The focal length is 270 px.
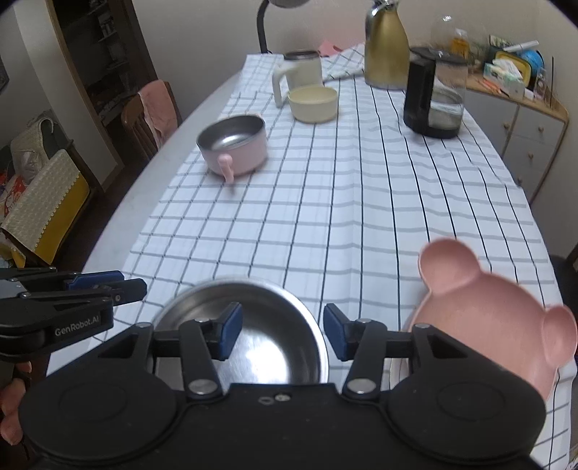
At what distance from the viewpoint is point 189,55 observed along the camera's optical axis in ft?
3.130

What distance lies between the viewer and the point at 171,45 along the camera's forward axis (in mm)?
906

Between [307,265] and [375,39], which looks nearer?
[307,265]

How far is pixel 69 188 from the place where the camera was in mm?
1377

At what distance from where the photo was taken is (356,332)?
93mm

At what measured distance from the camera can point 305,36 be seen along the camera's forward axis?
2.787 ft

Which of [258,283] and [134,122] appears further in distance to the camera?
[134,122]

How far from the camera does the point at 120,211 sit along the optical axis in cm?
45.7

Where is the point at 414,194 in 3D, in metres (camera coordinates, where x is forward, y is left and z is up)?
(0.372, -0.200, 0.078)

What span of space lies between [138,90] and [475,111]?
10.295ft

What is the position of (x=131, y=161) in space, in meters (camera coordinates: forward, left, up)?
(2.028, 1.348, 0.744)

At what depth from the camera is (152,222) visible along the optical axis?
41.9cm

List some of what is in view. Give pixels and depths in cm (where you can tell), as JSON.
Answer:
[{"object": "cabinet", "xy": [524, 119]}, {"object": "pink bear-eared plate", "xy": [499, 311], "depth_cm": 21.1}]

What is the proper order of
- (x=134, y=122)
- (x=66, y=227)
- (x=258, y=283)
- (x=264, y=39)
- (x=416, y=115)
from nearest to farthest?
(x=258, y=283)
(x=416, y=115)
(x=264, y=39)
(x=134, y=122)
(x=66, y=227)

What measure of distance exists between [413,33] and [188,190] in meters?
1.009

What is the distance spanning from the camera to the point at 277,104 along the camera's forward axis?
0.606m

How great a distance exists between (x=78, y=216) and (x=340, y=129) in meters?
1.856

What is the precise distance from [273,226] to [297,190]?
78 mm
